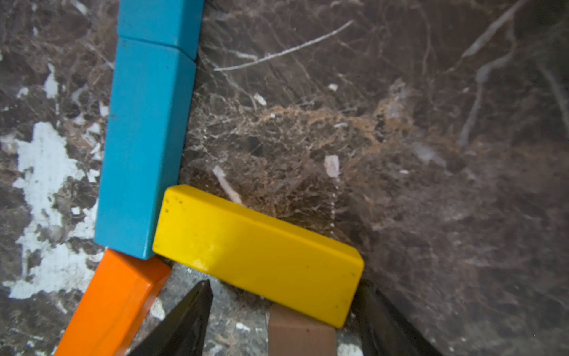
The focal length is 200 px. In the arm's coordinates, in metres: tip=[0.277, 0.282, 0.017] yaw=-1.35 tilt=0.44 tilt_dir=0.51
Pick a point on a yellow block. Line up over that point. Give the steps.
Yellow block: pixel (283, 262)
Where the gripper would land: (283, 292)
Gap right in the image ≈ 0.001 m
Gap up in the image ≈ 0.018 m
Image right, in the arm's axes = (cos(yaw), sin(yaw)) = (cos(-1.35), sin(-1.35)) = (0.219, -0.976)
Image up, in the arm's axes = (-sin(yaw), cos(yaw)) = (0.976, 0.219)
Move = gap right × image right + gap up × image up = 0.001 × (0.219, -0.976) + 0.018 × (0.976, 0.219) = (0.018, 0.003) m
New position = tip + move = (0.277, 0.282) + (0.018, 0.003) = (0.295, 0.285) m
Distance to move = √(0.018² + 0.003²) = 0.018 m
Already lined up (within 0.02 m)? 0.018 < 0.02, so yes
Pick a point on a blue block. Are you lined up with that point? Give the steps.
Blue block: pixel (155, 71)
Where the gripper would land: (283, 292)
Gap right in the image ≈ -0.053 m
Gap up in the image ≈ 0.093 m
Image right, in the arm's axes = (cos(yaw), sin(yaw)) = (cos(-1.35), sin(-1.35)) = (0.219, -0.976)
Image up, in the arm's axes = (-sin(yaw), cos(yaw)) = (0.976, 0.219)
Move = gap right × image right + gap up × image up = -0.053 × (0.219, -0.976) + 0.093 × (0.976, 0.219) = (0.079, 0.072) m
New position = tip + move = (0.277, 0.282) + (0.079, 0.072) = (0.356, 0.354) m
Distance to move = √(0.079² + 0.072²) = 0.107 m
Lined up (within 0.02 m)? 0.107 ≥ 0.02, so no
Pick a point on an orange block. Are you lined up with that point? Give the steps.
Orange block: pixel (127, 282)
Where the gripper would land: (283, 292)
Gap right in the image ≈ -0.075 m
Gap up in the image ≈ 0.004 m
Image right, in the arm's axes = (cos(yaw), sin(yaw)) = (cos(-1.35), sin(-1.35)) = (0.219, -0.976)
Image up, in the arm's axes = (-sin(yaw), cos(yaw)) = (0.976, 0.219)
Move = gap right × image right + gap up × image up = -0.075 × (0.219, -0.976) + 0.004 × (0.976, 0.219) = (-0.013, 0.074) m
New position = tip + move = (0.277, 0.282) + (-0.013, 0.074) = (0.264, 0.356) m
Distance to move = √((-0.013)² + 0.074²) = 0.075 m
Lined up (within 0.02 m)? 0.075 ≥ 0.02, so no
